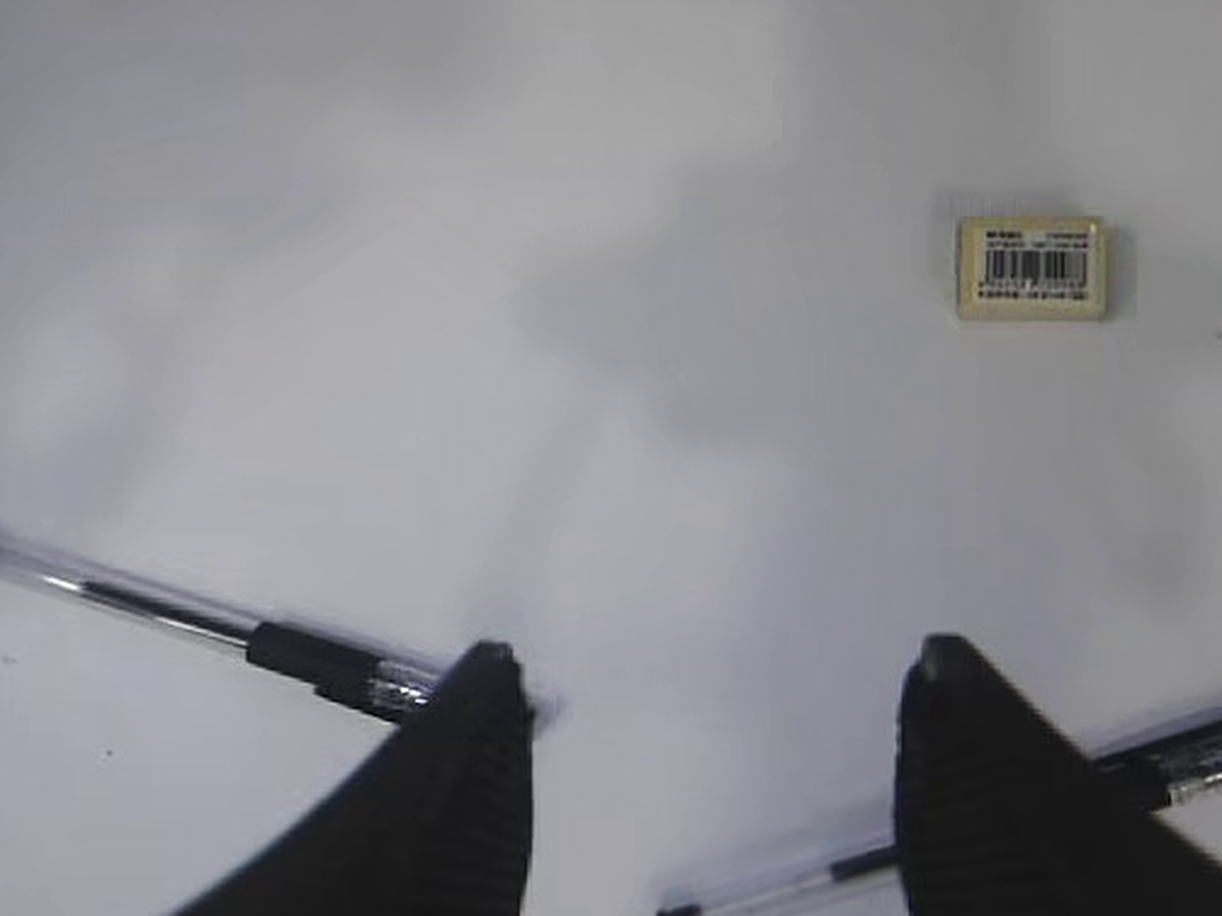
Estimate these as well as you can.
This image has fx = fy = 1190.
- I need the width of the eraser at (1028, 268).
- 0.033 metres
